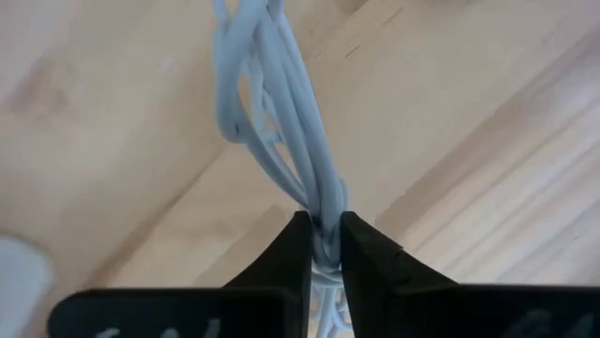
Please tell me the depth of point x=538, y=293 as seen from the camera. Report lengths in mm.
35mm
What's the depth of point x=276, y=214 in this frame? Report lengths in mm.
201mm
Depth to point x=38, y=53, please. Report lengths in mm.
139mm
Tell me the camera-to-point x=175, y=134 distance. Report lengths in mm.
167mm
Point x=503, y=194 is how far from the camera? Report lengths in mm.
231mm
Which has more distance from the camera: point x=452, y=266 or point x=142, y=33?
point x=452, y=266
